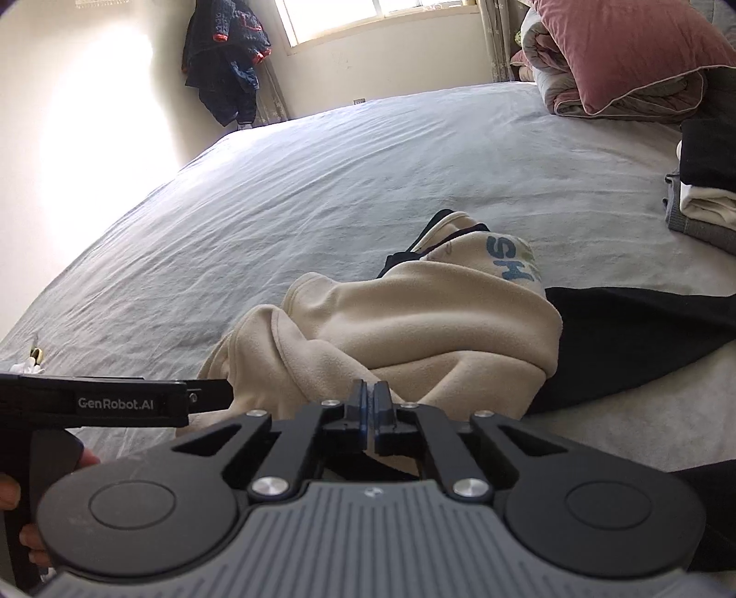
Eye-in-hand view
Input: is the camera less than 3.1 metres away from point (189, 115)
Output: yep
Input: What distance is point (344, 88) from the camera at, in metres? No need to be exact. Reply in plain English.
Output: The distance between the lens and point (344, 88) is 2.12 metres.
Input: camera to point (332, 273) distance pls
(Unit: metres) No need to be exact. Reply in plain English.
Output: Point (332, 273) has a depth from the camera of 0.36 metres.
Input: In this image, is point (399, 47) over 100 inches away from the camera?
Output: nope
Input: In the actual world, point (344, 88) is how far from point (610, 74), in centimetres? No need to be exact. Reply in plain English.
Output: Point (344, 88) and point (610, 74) sit about 215 centimetres from each other.
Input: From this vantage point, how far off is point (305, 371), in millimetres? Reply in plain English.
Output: The range from the camera to point (305, 371) is 167 millimetres.
